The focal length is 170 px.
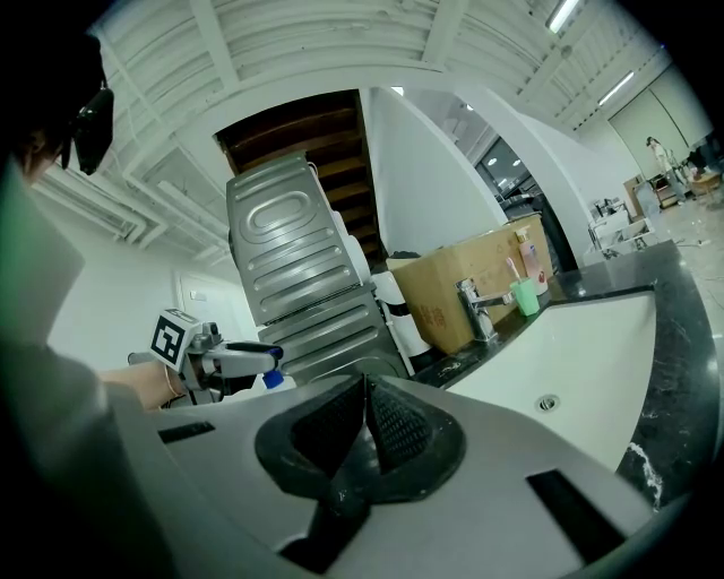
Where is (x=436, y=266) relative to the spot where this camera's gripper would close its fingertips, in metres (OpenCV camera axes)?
(0.233, -0.128, 0.415)

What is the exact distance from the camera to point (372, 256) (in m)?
2.528

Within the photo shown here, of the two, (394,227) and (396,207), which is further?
(394,227)

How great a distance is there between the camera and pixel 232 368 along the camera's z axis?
187mm

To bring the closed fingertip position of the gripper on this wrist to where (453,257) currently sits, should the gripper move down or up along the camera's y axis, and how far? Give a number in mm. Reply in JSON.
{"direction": "up", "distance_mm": 148}

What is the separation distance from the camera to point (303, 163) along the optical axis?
2.466 ft

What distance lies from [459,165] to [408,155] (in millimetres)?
529

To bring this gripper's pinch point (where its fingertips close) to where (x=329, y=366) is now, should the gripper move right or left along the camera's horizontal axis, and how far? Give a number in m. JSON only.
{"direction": "left", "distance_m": 0.135}

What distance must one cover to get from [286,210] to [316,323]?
527 millimetres

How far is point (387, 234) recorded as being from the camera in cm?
224.8

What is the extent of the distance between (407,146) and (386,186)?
60.0 centimetres

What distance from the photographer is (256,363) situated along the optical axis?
200 mm

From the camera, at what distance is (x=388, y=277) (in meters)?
1.260

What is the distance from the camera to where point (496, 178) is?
4147 mm

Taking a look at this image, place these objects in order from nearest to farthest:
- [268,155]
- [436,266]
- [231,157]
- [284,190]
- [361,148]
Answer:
[436,266] < [284,190] < [231,157] < [268,155] < [361,148]

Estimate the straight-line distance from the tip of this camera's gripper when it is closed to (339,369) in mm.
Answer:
593

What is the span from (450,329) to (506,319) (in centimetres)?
18.8

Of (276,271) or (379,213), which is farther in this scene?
(379,213)

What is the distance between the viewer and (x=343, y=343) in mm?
648

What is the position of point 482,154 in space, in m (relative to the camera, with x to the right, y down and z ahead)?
(3.714, -4.321, 3.930)

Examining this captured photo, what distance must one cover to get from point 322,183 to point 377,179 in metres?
0.612

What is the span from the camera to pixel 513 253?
461 mm

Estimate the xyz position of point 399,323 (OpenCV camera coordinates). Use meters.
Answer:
(0.261, 0.262, 1.275)

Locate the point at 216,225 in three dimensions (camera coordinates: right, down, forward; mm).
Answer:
(-1785, -770, 1584)

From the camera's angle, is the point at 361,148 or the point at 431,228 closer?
the point at 431,228

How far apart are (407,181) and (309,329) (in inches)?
56.25

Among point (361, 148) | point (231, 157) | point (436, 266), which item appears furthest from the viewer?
point (361, 148)
